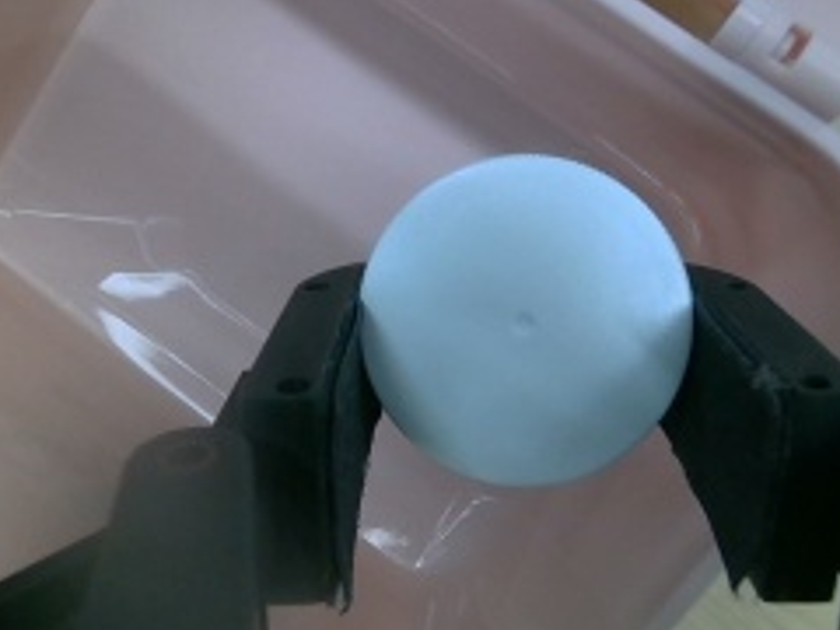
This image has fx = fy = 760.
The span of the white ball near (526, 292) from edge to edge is 3.9cm.
